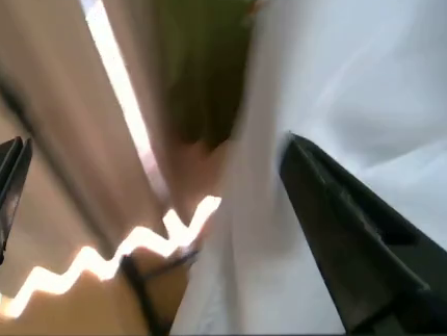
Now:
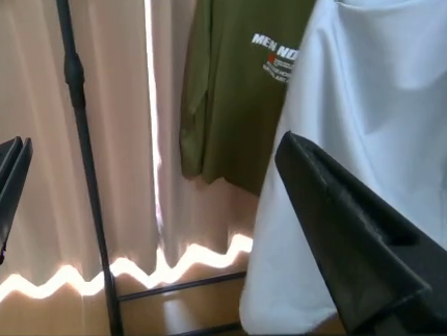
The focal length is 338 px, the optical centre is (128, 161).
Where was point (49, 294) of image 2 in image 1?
[72, 285]
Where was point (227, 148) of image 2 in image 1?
[217, 107]
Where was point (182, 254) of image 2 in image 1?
[194, 210]
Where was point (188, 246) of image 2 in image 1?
[200, 201]
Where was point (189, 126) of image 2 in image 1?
[168, 93]
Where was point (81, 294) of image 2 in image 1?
[103, 278]
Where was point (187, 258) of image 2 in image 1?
[200, 216]
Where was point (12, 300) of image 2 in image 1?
[38, 299]
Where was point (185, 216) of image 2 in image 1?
[188, 180]
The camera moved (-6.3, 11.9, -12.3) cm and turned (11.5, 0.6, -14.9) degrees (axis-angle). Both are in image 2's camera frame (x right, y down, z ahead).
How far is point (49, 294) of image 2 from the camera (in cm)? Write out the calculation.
Same point in image 1: (72, 285)
Lens distortion: small
Corrected for the turn = (72, 285) rotated by (-11.5, -0.6, 14.9) degrees = (20, 347)
Disparity in y = 347 - 294 = 53 px
Pixels from centre = 347 - 161 = 186 px
Depth = (focal length × move down - pixels from centre × move ahead) / disparity = (338 × 11.9 - 186 × (-12.3)) / 53 = (4022.2 - (-2287.8)) / 53 = 6310 / 53 = 119.1 cm
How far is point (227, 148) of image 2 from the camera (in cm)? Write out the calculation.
Same point in image 1: (217, 107)
Lens distortion: small
Corrected for the turn = (217, 107) rotated by (-11.5, -0.6, 14.9) degrees = (215, 199)
Disparity in y = 199 - 148 = 51 px
Pixels from centre = 199 - 161 = 38 px
Depth = (focal length × move down - pixels from centre × move ahead) / disparity = (338 × 11.9 - 38 × (-12.3)) / 51 = (4022.2 - (-467.4)) / 51 = 4489.6 / 51 = 88.0 cm
